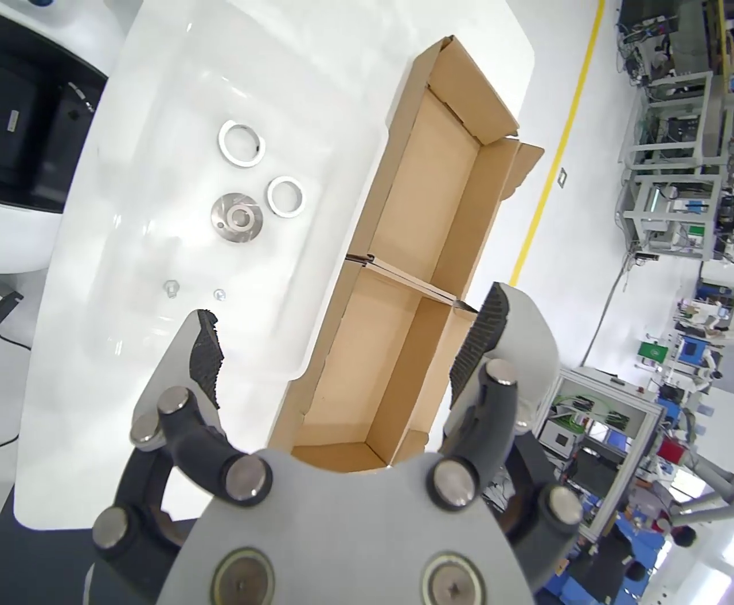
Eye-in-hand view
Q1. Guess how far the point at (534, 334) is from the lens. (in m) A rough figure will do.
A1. Maybe 0.09 meters.

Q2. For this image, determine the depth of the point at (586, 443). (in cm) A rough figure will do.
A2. Close to 245 centimeters.

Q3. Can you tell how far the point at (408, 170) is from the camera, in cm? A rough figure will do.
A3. 44 centimeters, roughly.

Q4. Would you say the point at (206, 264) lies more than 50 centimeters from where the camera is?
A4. no

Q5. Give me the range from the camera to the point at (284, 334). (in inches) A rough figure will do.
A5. The depth is 15 inches.

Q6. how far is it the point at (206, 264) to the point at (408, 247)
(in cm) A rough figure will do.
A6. approx 31 centimeters

